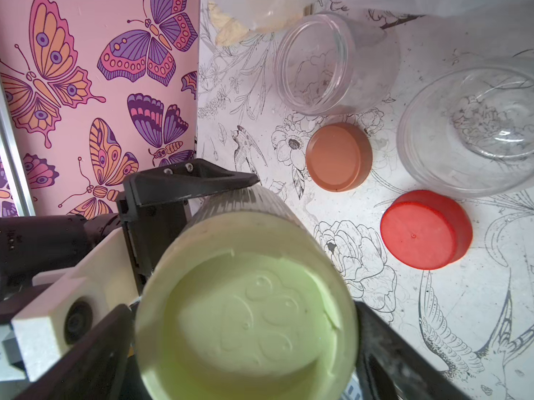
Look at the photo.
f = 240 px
gripper approach distance the brown lid near (338, 149) = 8.8 in
the emptied jar left/right from fingers = right by 3.1 in
the emptied jar along-axis offset from the gripper tips = 6.1 in
Hand cam up/down from the gripper axis for the emptied jar = up
the red lid near (424, 223) L/R of the gripper = right
